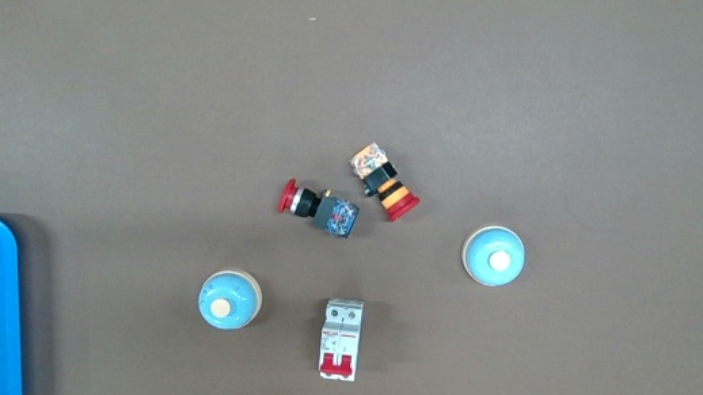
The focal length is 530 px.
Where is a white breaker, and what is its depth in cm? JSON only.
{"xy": [341, 333], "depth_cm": 51.1}
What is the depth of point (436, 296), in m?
0.567
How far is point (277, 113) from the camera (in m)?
0.544
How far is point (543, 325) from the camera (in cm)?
56.9
